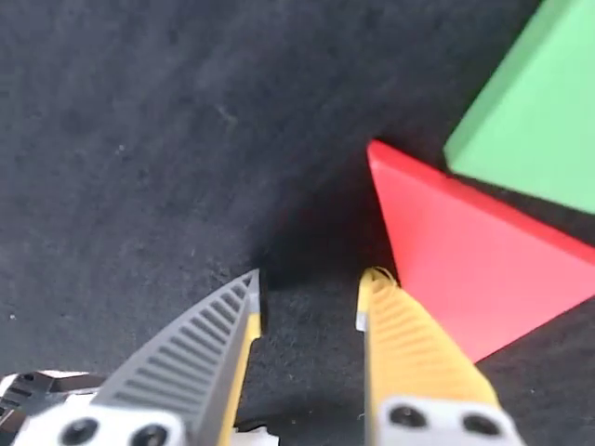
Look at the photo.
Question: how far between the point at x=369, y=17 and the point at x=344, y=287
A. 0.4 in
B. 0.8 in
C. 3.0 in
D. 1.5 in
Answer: C

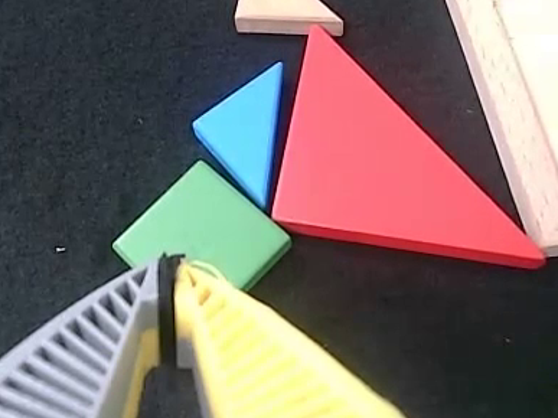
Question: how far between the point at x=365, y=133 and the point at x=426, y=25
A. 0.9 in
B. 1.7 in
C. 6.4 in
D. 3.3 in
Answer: B

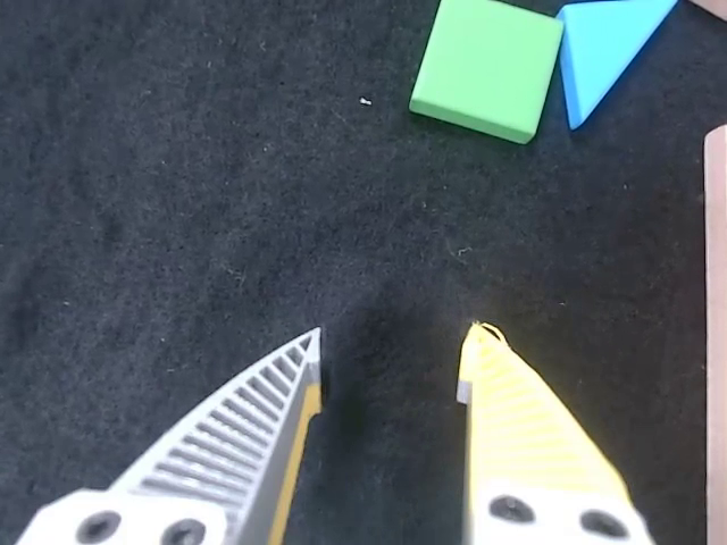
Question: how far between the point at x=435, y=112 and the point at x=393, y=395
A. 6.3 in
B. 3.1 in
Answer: B

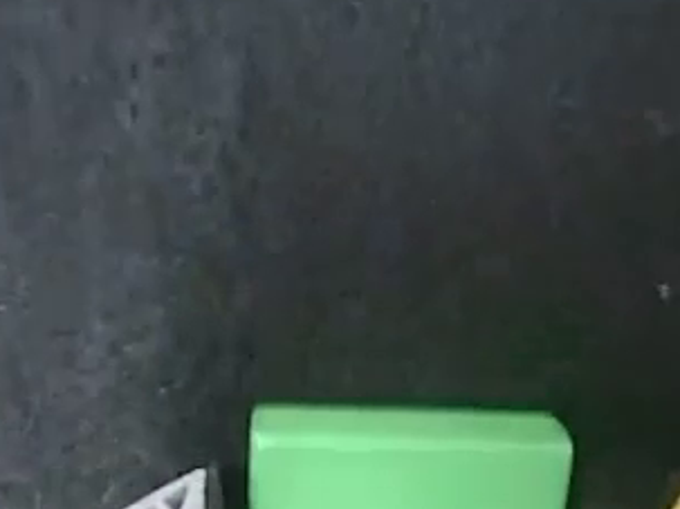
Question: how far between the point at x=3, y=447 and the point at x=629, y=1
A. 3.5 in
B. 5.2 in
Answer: A

